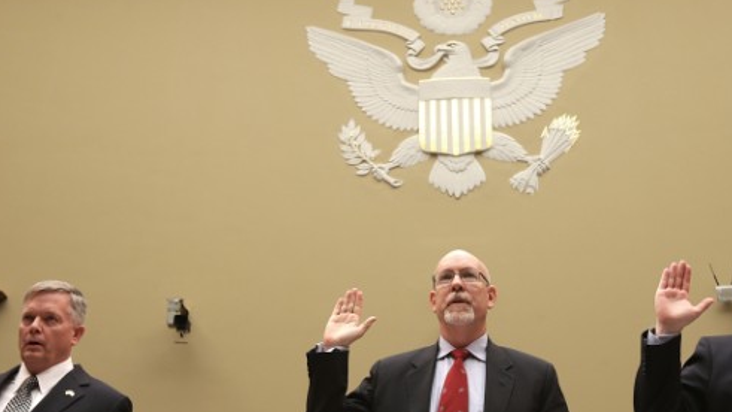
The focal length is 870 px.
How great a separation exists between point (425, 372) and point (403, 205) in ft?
8.75

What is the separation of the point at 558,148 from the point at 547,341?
1.18 m

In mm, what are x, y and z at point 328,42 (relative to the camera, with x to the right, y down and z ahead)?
(-241, -1061, 5694)

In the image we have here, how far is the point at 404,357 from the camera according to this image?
282cm

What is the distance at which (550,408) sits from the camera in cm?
259

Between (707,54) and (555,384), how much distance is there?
11.4 feet

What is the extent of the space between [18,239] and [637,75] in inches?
156

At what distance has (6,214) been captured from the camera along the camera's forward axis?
5.49 metres

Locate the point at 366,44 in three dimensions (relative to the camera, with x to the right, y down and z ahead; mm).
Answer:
(1, -1045, 5656)

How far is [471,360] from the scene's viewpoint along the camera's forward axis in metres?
2.72

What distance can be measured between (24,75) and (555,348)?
3802mm

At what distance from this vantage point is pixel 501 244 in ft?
17.0

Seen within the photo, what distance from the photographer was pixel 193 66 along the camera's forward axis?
5.71 meters

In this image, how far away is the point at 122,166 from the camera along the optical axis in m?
5.54

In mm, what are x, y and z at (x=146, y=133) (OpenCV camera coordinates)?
(-1393, -459, 5592)

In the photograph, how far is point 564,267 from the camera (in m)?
5.09

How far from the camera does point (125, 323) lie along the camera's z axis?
523 cm

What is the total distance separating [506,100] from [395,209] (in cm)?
97
